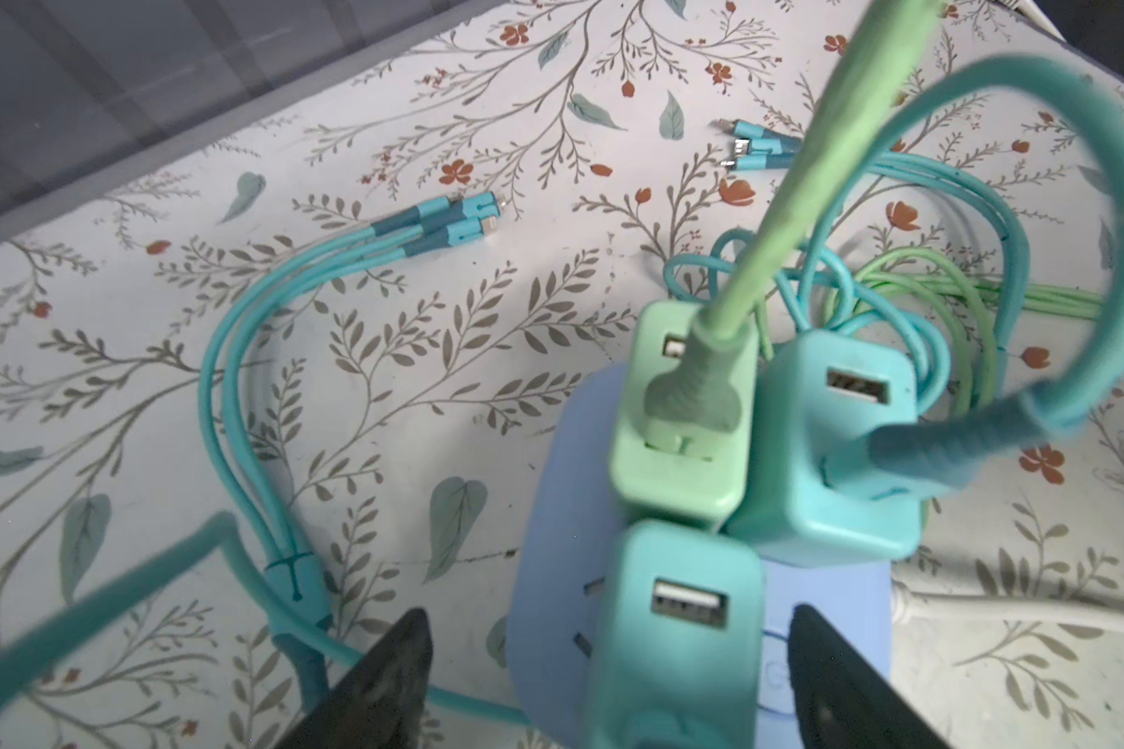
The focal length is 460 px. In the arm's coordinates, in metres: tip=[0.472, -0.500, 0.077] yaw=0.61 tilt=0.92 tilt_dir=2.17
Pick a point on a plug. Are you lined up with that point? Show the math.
Plug: at (677, 641)
Spot straight below the gripper: (603, 636)
Gap right in the image ≈ 0.011 m
Gap up in the image ≈ 0.001 m
Image right, in the arm's axes = (cos(yaw), sin(yaw)) = (cos(0.61), sin(0.61)) = (0.820, 0.573)
Image up, in the arm's axes = (-sin(yaw), cos(yaw)) = (-0.573, 0.820)
Move = gap right × image right + gap up × image up = 0.011 × (0.820, 0.573) + 0.001 × (-0.573, 0.820) = (0.008, 0.007) m
Target = tip + move = (0.472, -0.500) + (0.008, 0.007) = (0.480, -0.493) m
Length of the move = √(0.008² + 0.007²) = 0.011 m
Lined up (within 0.02 m)? 0.011 < 0.02, so yes
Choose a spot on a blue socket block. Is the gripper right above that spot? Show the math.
Blue socket block: at (836, 387)
Spot straight below the gripper: (603, 636)
Gap right in the image ≈ 0.048 m
Gap up in the image ≈ 0.042 m
Image right, in the arm's axes = (cos(yaw), sin(yaw)) = (cos(0.61), sin(0.61)) = (0.820, 0.573)
Image up, in the arm's axes = (-sin(yaw), cos(yaw)) = (-0.573, 0.820)
Move = gap right × image right + gap up × image up = 0.048 × (0.820, 0.573) + 0.042 × (-0.573, 0.820) = (0.015, 0.062) m
Target = tip + move = (0.472, -0.500) + (0.015, 0.062) = (0.487, -0.438) m
Length of the move = √(0.015² + 0.062²) = 0.064 m
Lined up (within 0.02 m)? 0.064 ≥ 0.02, so no
